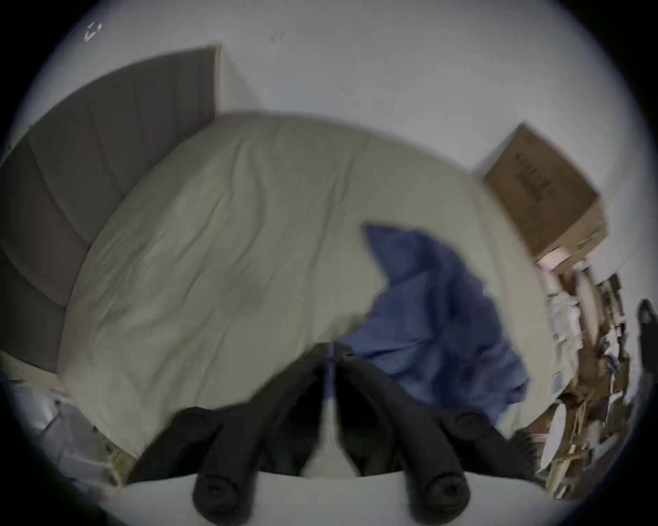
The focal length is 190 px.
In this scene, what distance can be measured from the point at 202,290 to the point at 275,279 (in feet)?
0.371

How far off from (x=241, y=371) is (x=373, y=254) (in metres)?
0.277

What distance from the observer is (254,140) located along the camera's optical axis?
0.490m

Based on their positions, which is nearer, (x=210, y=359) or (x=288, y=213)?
(x=210, y=359)

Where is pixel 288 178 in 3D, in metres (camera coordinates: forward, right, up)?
(0.410, -0.092, 0.195)

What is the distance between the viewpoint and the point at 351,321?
0.268m

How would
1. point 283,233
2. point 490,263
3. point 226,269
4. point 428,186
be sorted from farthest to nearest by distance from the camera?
1. point 428,186
2. point 490,263
3. point 283,233
4. point 226,269

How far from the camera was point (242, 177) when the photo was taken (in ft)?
1.265

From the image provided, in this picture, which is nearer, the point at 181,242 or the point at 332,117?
the point at 181,242

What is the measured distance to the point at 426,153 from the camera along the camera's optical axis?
75.0cm

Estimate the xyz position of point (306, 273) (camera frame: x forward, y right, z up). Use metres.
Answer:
(0.294, -0.035, -0.014)

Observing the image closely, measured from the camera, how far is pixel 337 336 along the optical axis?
0.833ft

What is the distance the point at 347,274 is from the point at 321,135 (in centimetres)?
54.0

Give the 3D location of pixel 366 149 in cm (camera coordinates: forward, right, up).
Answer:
(58.9, 12.9, 39.4)

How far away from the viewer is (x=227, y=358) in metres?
0.208

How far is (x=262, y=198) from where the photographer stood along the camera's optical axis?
14.21 inches

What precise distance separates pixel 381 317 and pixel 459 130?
1029 mm

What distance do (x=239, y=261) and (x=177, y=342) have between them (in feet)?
0.508

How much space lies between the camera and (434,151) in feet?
2.672

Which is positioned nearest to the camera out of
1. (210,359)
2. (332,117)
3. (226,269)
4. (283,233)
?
(210,359)

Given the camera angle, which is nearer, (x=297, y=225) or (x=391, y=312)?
(x=391, y=312)

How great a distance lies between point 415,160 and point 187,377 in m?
0.894

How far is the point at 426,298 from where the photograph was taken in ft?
1.037
